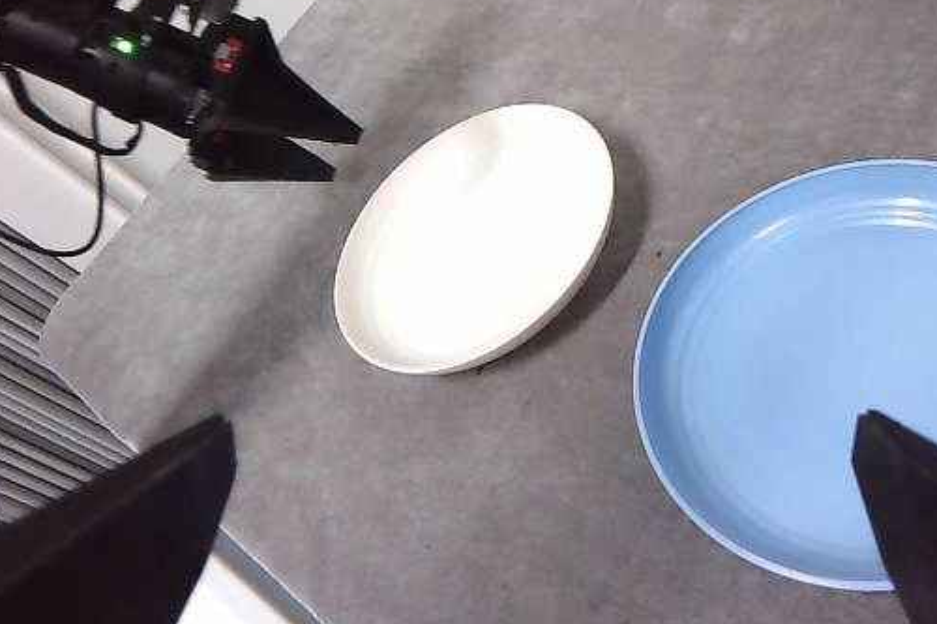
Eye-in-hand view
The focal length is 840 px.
> Is the Euclidean distance from the gripper fingertips to the blue plate at pixel 926,295 greater than 0.13 m?
Yes.
> Is the straight-line distance from the robot's fingertips to the white plate at pixel 480,235 more than 0.86 m?
No.
